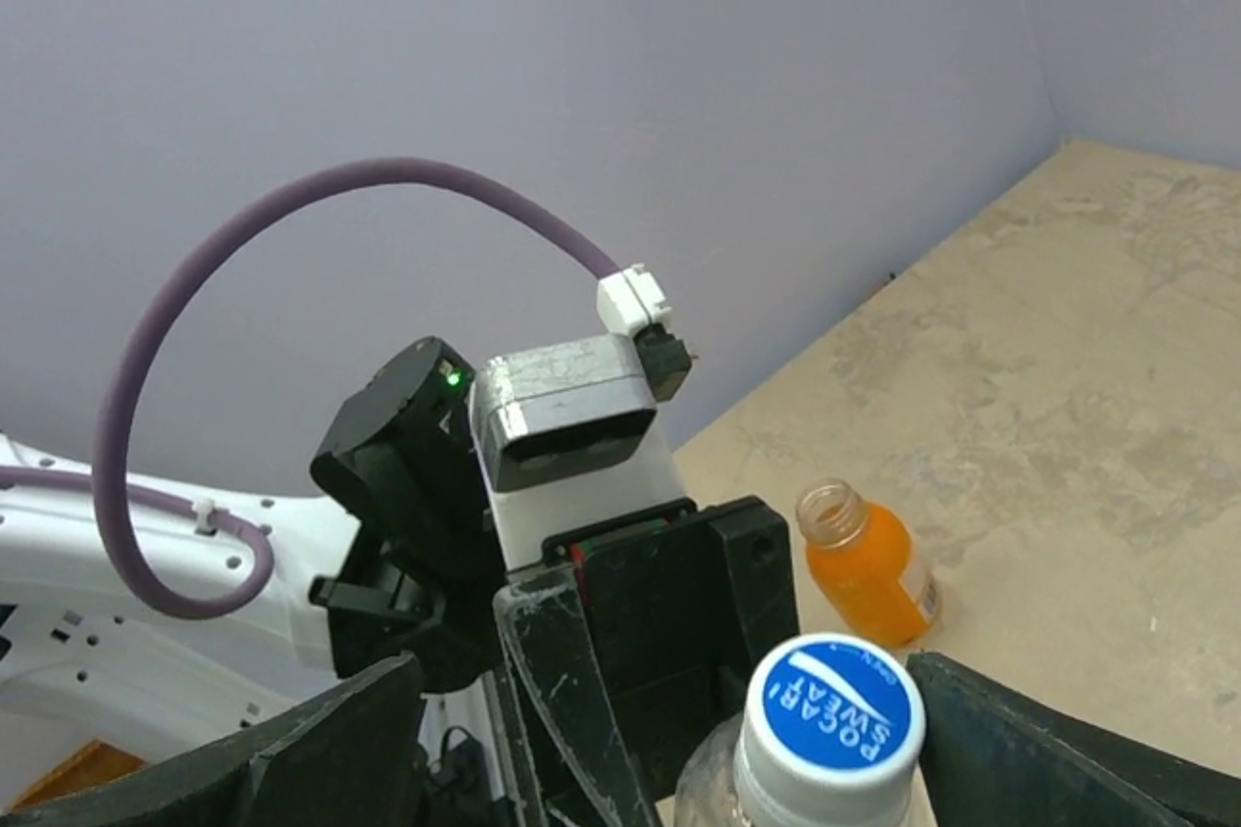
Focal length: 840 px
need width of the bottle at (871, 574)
approx. 6.0 cm

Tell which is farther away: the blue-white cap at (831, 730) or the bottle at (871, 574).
the bottle

